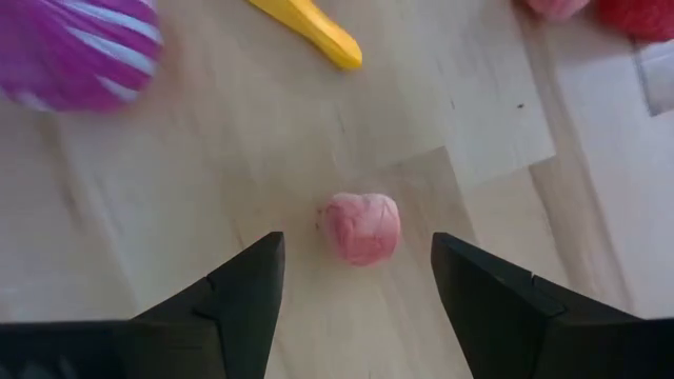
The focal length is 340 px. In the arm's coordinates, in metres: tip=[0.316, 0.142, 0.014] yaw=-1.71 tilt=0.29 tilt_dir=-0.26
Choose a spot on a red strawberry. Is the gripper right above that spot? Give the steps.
Red strawberry: pixel (642, 17)
Going straight down, the gripper lands at: (364, 240)
Offset right in the picture ≈ 0.107 m
Offset up in the picture ≈ 0.084 m
Picture right, in the arm's axes = (cos(yaw), sin(yaw)) = (cos(-1.71), sin(-1.71)) = (-0.139, -0.990)
Picture up, in the arm's axes = (-sin(yaw), cos(yaw)) = (0.990, -0.139)
Move = offset right × picture right + offset up × picture up = 0.107 × (-0.139, -0.990) + 0.084 × (0.990, -0.139) = (0.068, -0.118) m
New position = tip + move = (0.316, 0.142) + (0.068, -0.118) = (0.384, 0.024) m
Length of the move = √(0.068² + (-0.118)²) = 0.136 m
Lined up (within 0.02 m)? 0.136 ≥ 0.02, so no
